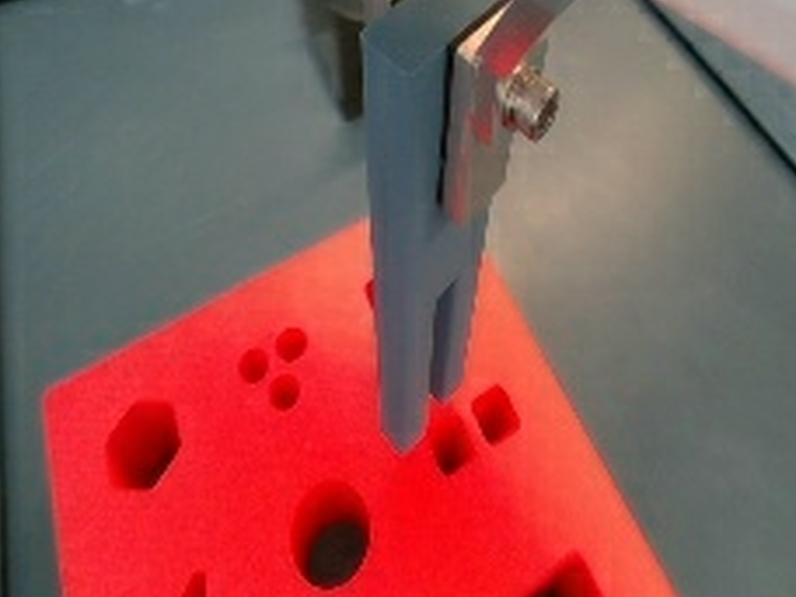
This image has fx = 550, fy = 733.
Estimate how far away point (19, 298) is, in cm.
34.9
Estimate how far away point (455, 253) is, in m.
0.17
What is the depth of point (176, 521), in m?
0.24
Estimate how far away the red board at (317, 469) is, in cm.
25.5
